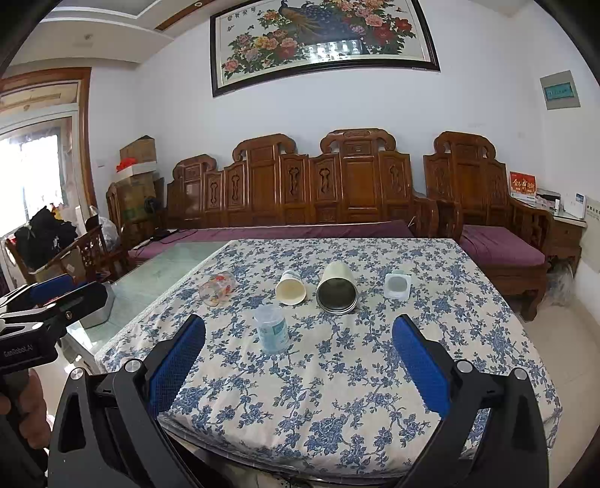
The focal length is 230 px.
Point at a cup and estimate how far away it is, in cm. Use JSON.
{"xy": [290, 290], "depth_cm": 54.3}
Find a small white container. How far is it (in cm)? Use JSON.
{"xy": [269, 319], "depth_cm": 38.0}
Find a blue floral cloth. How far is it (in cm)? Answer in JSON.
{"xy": [336, 405], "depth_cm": 28.5}
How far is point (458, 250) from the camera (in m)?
0.706
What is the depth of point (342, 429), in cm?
24.6
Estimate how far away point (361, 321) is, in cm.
46.1
